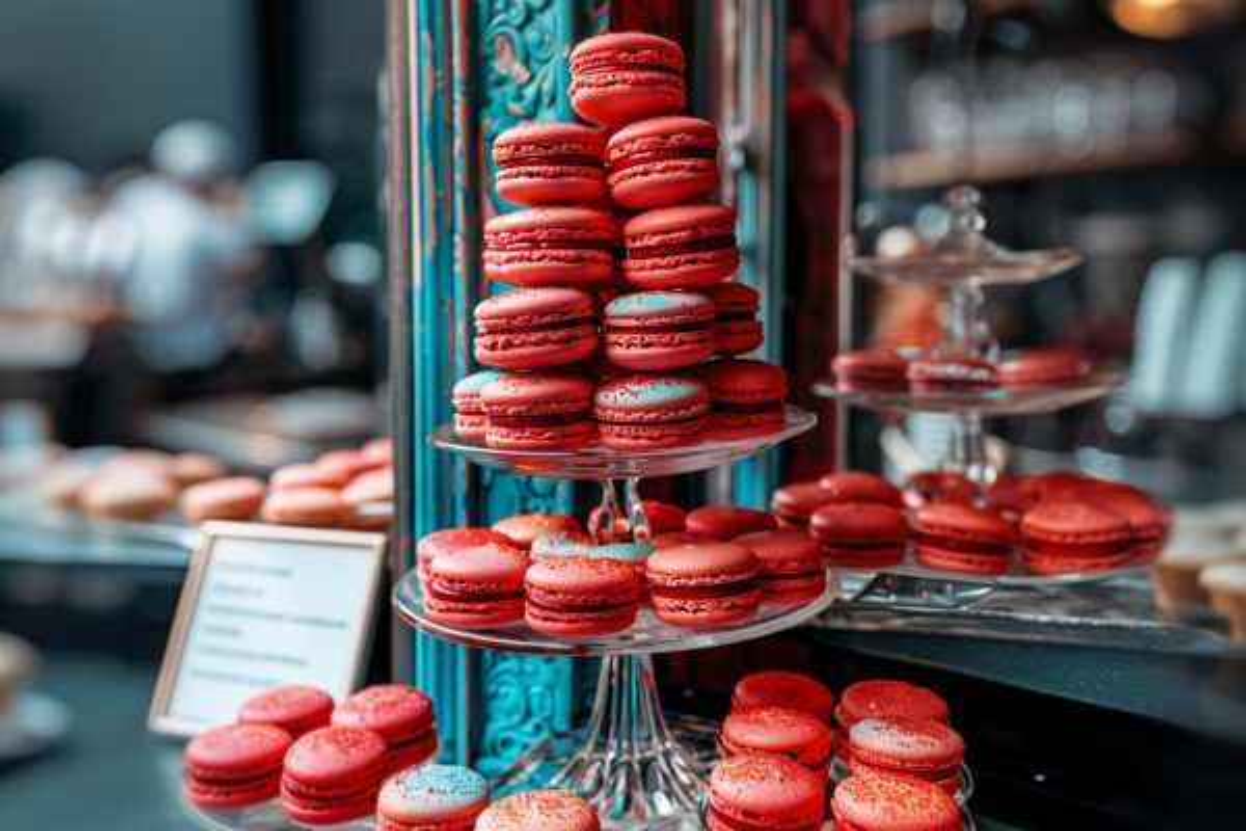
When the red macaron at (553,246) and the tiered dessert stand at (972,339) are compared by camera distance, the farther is the tiered dessert stand.
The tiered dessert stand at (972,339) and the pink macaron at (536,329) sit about 33.1 centimetres from each other.
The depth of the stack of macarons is 54.5 centimetres.
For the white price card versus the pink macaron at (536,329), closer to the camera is the pink macaron.
